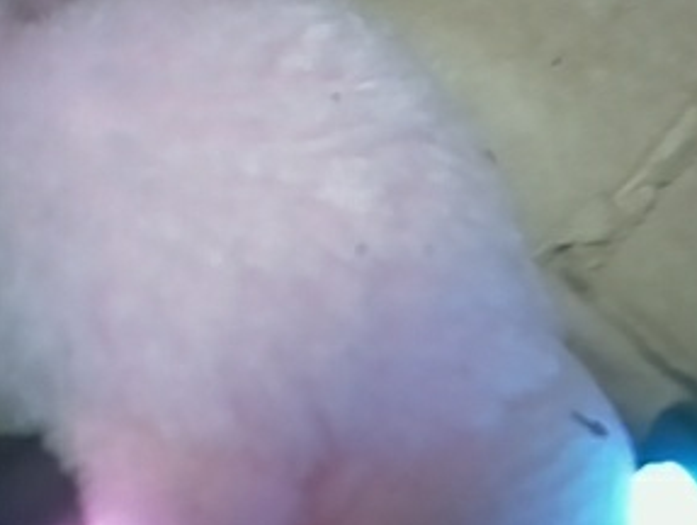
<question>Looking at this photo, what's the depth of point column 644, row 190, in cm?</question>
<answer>Roughly 8.5 centimeters.</answer>
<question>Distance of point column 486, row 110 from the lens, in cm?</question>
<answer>Roughly 8.6 centimeters.</answer>
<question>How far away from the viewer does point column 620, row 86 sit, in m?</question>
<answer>Roughly 0.087 meters.</answer>
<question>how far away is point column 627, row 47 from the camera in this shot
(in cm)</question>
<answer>Roughly 8.7 centimeters.</answer>
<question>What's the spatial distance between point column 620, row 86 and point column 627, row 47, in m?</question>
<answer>Roughly 0.005 meters.</answer>
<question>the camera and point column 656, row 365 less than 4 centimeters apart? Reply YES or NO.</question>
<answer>NO.</answer>
